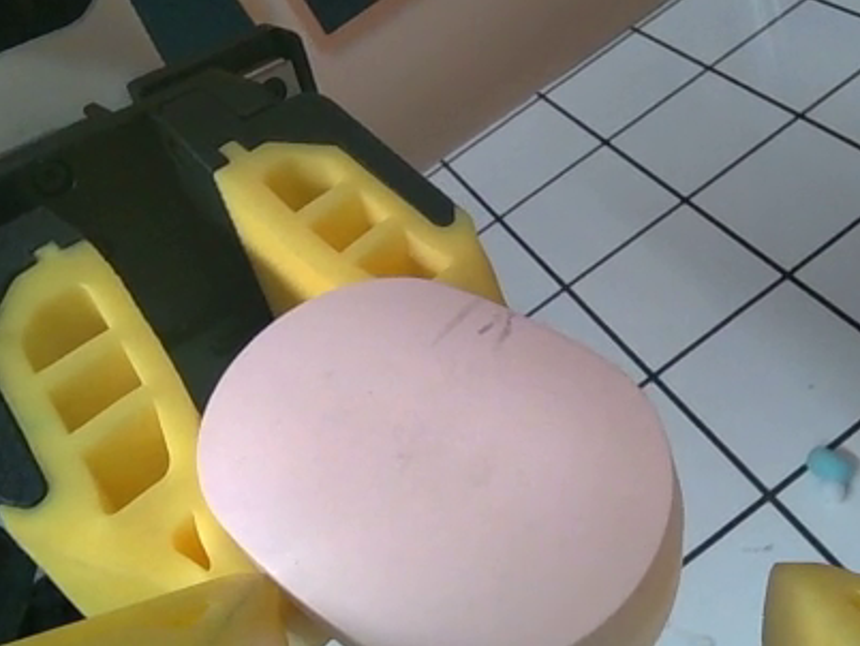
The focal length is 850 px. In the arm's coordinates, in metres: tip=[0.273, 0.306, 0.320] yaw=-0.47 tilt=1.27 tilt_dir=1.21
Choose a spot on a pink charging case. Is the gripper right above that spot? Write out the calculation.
Pink charging case: pixel (435, 467)
Spot straight below the gripper: (527, 611)
Gap right in the picture ≈ -0.002 m
Gap up in the picture ≈ 0.008 m
Picture right, in the arm's axes = (cos(yaw), sin(yaw)) = (cos(-0.47), sin(-0.47)) = (0.892, -0.453)
Picture up, in the arm's axes = (-sin(yaw), cos(yaw)) = (0.453, 0.892)
Move = gap right × picture right + gap up × picture up = -0.002 × (0.892, -0.453) + 0.008 × (0.453, 0.892) = (0.002, 0.008) m
Goal = tip + move = (0.273, 0.306) + (0.002, 0.008) = (0.275, 0.314) m
Length of the move = √(0.002² + 0.008²) = 0.008 m
Lined up (within 0.02 m)? 0.008 < 0.02, so yes
